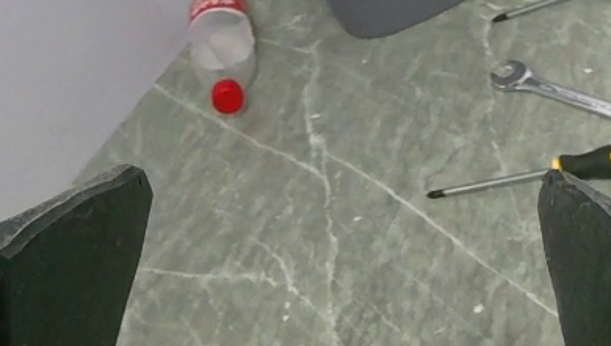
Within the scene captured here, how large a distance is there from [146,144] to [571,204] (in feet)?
2.129

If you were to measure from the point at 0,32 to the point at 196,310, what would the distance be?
1.133 feet

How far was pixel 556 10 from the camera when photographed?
59.3 cm

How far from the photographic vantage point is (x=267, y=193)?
0.607 metres

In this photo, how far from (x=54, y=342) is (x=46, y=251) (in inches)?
0.59

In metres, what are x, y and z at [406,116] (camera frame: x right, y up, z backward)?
(0.090, 0.050, -0.590)

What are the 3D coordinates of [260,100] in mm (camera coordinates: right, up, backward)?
(-44, 75, -700)

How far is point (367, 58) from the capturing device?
0.666 meters

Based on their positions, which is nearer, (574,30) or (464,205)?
(464,205)

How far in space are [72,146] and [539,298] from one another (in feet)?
1.725

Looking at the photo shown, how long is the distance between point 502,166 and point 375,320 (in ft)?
0.492

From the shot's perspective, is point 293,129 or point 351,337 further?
point 293,129

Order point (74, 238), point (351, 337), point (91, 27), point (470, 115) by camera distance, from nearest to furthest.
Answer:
1. point (74, 238)
2. point (351, 337)
3. point (470, 115)
4. point (91, 27)

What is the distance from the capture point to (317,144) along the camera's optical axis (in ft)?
2.035

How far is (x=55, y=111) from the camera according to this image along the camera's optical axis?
733 millimetres

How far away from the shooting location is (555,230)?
0.134 metres

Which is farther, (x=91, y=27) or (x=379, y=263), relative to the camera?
(x=91, y=27)

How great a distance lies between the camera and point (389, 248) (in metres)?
0.512

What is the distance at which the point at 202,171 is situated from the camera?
0.666 m

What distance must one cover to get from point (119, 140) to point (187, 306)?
0.267 meters

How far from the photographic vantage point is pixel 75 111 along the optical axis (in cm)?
75.1

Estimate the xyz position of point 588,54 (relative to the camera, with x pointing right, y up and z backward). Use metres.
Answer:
(0.237, 0.099, -0.541)

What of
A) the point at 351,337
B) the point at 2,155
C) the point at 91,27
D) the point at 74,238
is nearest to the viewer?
the point at 74,238
